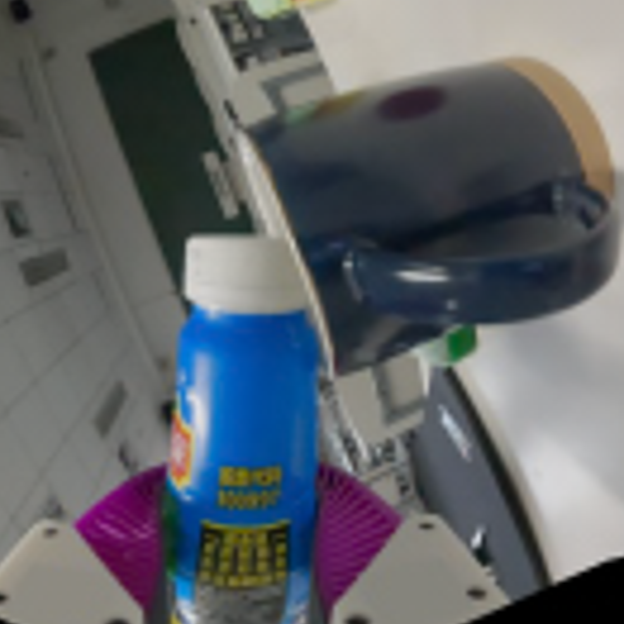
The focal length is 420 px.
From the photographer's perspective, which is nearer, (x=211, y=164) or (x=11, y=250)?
(x=11, y=250)

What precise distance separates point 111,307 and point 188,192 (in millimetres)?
2076

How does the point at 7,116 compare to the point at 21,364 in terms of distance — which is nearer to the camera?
the point at 21,364

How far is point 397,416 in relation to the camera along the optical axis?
1.03 metres

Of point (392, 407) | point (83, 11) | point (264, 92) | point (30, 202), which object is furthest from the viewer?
point (83, 11)

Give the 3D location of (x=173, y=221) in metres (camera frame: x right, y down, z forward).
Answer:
(-2.025, -1.358, 5.869)

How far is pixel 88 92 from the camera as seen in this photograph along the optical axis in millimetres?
5258

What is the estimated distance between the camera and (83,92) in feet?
17.20

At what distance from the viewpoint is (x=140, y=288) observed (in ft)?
19.71

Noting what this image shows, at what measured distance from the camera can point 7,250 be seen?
10.746 feet

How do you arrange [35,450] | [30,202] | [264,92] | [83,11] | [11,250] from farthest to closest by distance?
[83,11] → [30,202] → [11,250] → [35,450] → [264,92]

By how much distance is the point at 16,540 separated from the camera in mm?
1991

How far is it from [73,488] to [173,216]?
4.15 meters

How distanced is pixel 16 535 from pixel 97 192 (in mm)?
5156

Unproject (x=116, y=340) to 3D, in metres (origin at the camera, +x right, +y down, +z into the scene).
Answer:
(-2.742, 0.419, 5.450)

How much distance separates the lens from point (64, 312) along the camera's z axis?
162.44 inches

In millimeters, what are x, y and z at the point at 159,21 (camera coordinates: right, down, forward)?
(-2231, -4713, 5177)

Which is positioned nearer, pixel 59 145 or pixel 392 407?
pixel 392 407

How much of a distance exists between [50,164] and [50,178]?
1.285 ft

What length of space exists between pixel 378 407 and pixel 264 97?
2.556 ft

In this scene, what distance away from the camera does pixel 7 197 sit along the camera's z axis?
138.34 inches

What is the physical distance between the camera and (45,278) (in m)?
3.94

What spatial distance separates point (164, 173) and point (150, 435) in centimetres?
383.2
